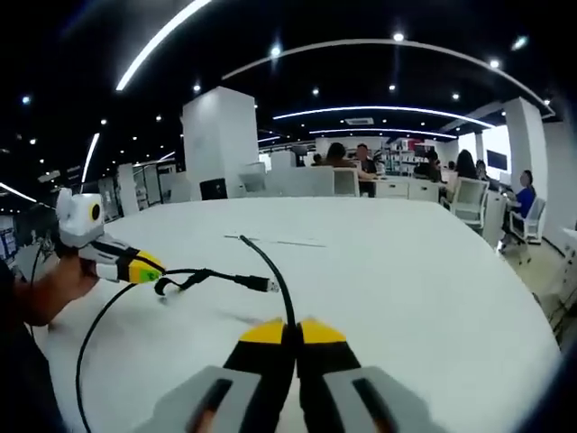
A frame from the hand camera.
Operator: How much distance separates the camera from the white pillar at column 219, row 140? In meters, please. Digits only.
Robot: 2.57
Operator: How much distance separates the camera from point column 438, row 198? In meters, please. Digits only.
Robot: 1.74
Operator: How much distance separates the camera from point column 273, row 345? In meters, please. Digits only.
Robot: 0.08
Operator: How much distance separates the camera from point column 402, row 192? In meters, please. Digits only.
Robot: 1.92
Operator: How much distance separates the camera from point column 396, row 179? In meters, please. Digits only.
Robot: 2.01
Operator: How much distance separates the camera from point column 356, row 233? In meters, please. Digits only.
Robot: 0.46
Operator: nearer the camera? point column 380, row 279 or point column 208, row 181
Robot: point column 380, row 279
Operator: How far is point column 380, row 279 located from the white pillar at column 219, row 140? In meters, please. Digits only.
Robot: 2.99
